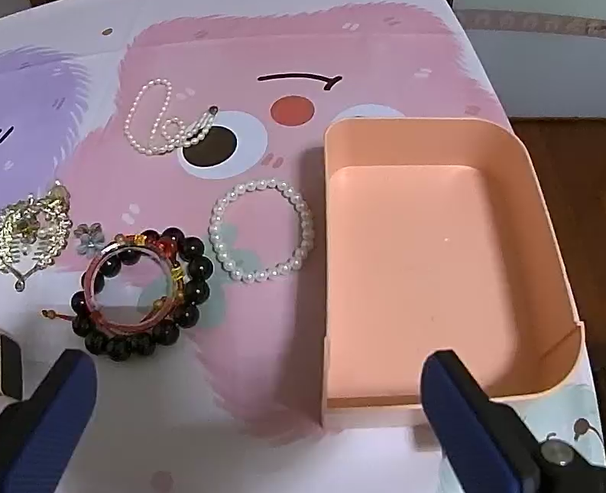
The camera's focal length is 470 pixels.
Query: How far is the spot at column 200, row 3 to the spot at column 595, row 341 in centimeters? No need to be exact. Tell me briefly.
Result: Best guess: 102 cm.
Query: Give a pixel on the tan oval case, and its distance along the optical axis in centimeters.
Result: I can't tell, because I don't see any tan oval case.
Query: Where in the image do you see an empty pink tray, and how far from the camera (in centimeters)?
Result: column 440, row 266, 28 cm
